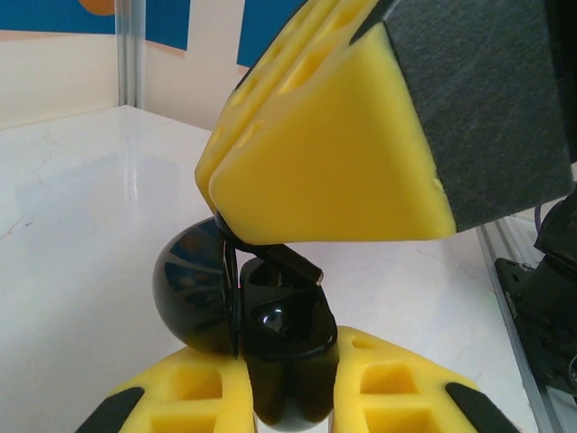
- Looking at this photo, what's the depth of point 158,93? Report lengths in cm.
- 76.5 cm.
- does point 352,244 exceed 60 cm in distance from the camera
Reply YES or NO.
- NO.
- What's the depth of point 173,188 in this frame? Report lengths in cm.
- 47.1 cm.
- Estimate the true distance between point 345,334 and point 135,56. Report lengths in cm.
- 80.8 cm.
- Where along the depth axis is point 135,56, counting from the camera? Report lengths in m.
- 0.727 m.
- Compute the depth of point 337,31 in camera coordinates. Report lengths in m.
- 0.060 m.
